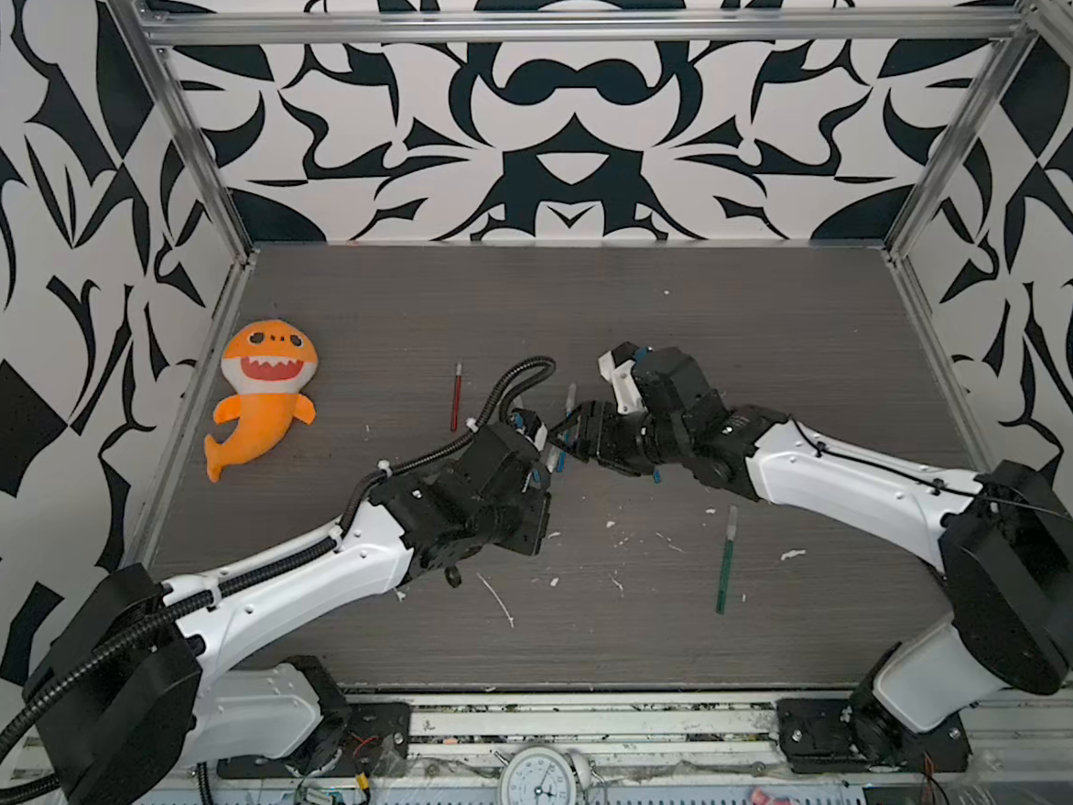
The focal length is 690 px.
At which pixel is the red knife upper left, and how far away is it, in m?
(454, 411), 1.012 m
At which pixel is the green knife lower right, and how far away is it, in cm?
(729, 544), 89.4 cm
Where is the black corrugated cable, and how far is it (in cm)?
(334, 538), 52.0 cm
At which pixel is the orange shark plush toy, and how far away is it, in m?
(267, 364), 0.966 m
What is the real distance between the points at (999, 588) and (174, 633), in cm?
52.1
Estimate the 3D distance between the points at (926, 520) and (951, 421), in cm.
63.8
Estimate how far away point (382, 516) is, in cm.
57.3
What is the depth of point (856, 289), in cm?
120.2
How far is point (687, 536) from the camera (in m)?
0.900
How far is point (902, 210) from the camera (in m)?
1.219
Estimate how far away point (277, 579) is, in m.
0.481
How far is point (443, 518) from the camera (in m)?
0.606
